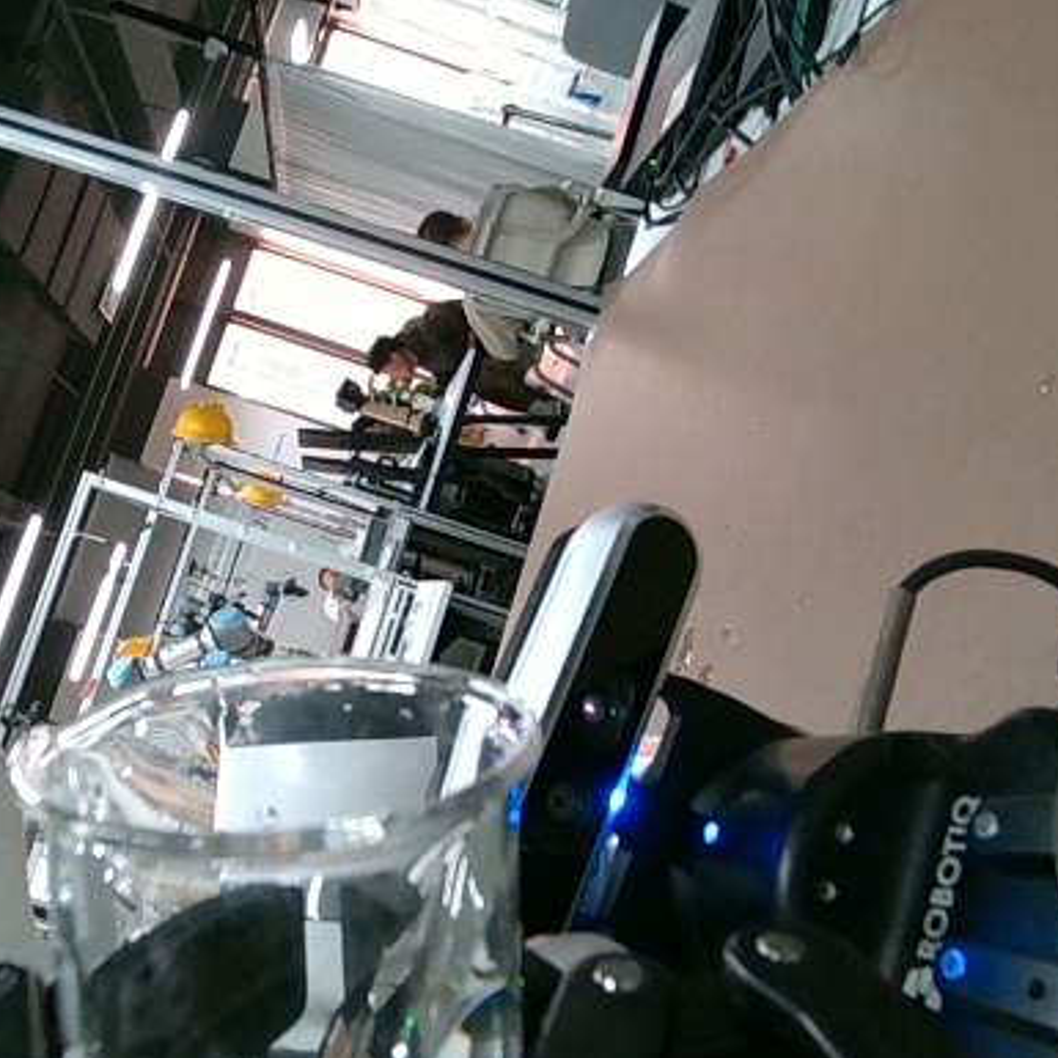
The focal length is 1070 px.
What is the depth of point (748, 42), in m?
0.93
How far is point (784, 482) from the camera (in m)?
0.61
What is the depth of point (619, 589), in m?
0.19
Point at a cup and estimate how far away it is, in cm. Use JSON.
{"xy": [281, 839], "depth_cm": 9.2}
